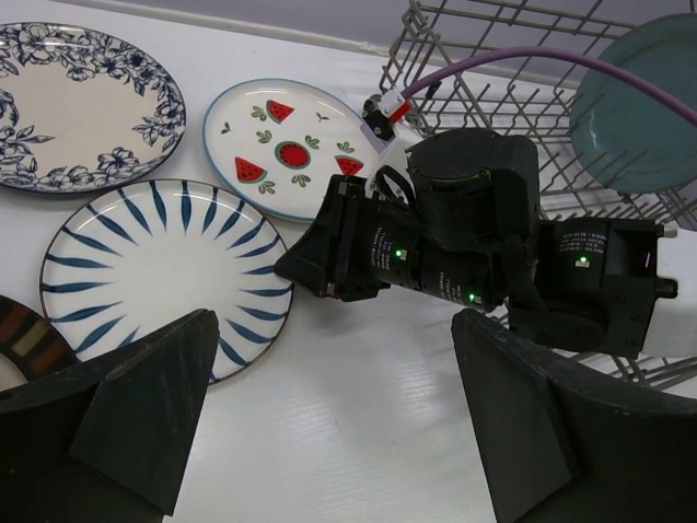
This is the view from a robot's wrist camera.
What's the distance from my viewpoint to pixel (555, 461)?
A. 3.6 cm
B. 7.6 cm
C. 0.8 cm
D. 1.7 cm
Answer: B
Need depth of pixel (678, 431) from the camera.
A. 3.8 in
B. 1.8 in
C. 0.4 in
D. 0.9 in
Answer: B
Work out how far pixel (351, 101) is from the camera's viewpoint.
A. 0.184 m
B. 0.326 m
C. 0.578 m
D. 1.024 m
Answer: C
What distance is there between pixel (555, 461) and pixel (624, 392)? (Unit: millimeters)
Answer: 17 mm
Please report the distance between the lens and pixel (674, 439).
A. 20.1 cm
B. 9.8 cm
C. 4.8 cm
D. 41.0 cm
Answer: C
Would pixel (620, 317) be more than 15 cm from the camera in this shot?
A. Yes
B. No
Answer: A
